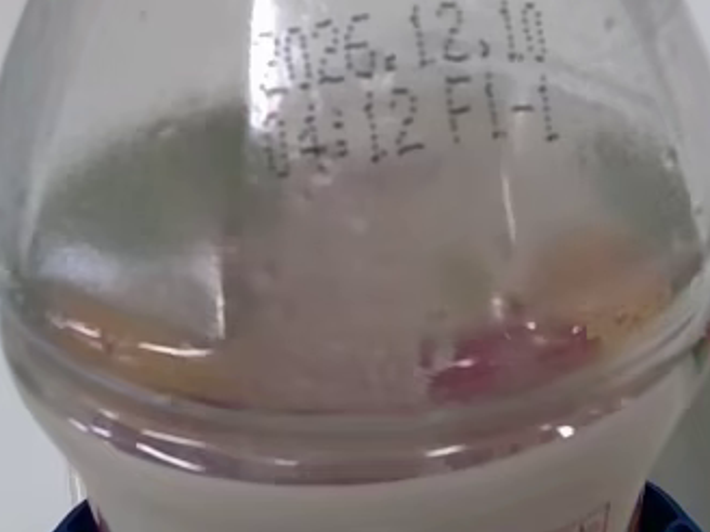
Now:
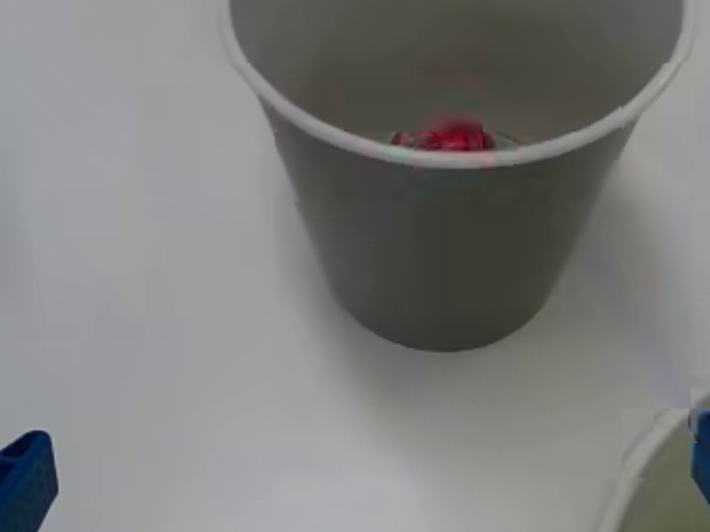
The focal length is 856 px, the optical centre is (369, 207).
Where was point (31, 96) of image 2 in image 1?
out of view
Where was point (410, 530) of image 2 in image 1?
out of view
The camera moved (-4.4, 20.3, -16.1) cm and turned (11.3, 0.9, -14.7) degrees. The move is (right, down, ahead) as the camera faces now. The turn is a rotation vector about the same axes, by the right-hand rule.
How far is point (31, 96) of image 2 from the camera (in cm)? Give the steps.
Match in image 1: out of view, so can't triangulate
Depth ≈ 62.3 cm
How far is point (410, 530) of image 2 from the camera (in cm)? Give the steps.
Match in image 1: out of view, so can't triangulate
Depth ≈ 45.0 cm
